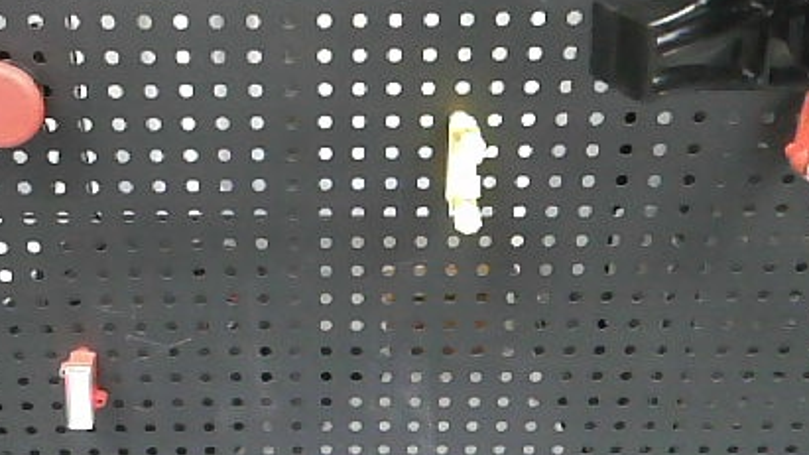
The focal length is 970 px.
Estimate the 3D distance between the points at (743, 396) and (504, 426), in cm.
12.8
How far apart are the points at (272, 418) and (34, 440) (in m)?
0.13
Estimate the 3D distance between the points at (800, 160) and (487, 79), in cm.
14.6
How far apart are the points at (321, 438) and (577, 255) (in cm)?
16.9
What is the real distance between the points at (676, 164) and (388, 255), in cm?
14.4
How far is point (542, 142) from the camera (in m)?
0.45
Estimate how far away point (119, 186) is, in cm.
45.8
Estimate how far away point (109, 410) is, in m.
0.52
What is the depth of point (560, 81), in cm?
44.1
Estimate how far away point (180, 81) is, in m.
0.44
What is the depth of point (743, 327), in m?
0.50
